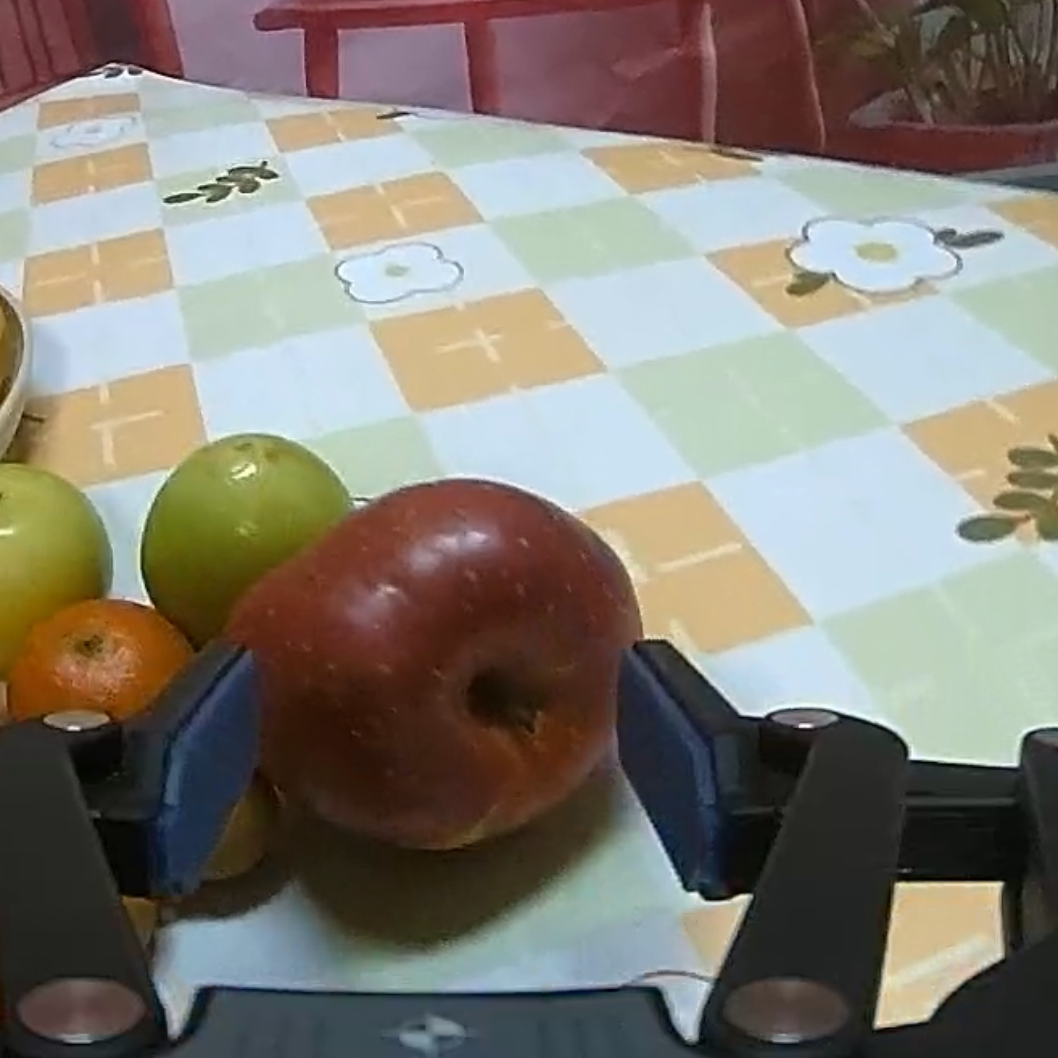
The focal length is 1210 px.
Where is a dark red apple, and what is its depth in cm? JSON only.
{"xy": [442, 648], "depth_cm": 17.8}
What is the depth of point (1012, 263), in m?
0.362
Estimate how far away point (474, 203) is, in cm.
44.5
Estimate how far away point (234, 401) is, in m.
0.344
